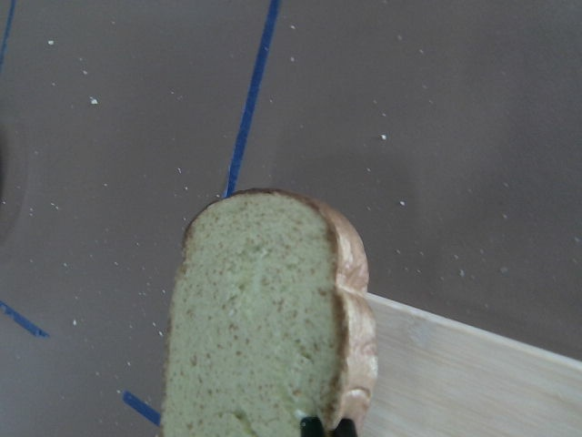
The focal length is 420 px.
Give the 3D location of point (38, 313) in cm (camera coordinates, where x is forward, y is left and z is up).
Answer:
(43.2, 26.1, -9.9)

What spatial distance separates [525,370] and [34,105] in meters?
0.520

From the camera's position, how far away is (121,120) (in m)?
0.389

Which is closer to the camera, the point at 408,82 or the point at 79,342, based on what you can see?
the point at 408,82

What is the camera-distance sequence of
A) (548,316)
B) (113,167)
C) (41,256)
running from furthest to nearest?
(41,256)
(113,167)
(548,316)

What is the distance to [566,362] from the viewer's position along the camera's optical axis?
195 mm

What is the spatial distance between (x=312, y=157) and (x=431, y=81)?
8.7 centimetres

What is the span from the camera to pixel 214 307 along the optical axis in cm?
17.1

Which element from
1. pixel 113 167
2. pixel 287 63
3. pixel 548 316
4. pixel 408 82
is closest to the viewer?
pixel 548 316

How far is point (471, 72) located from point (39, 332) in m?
0.453

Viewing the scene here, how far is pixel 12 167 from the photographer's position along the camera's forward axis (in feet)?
1.577

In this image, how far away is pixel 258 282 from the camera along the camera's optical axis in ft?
0.526

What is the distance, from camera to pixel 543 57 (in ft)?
0.723

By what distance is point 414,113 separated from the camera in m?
0.253

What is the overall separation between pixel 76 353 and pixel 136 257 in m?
0.120

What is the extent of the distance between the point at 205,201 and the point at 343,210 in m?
0.118

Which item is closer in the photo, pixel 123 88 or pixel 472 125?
pixel 472 125

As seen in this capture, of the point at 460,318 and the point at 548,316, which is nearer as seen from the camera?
the point at 548,316

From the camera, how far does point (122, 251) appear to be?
0.375m

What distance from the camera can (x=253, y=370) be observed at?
15.3 centimetres

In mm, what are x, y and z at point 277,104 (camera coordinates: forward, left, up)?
(304, 10, 81)

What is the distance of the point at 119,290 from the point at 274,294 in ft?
0.867

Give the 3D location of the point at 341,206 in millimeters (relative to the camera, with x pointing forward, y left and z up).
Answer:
(272, -32, 7)
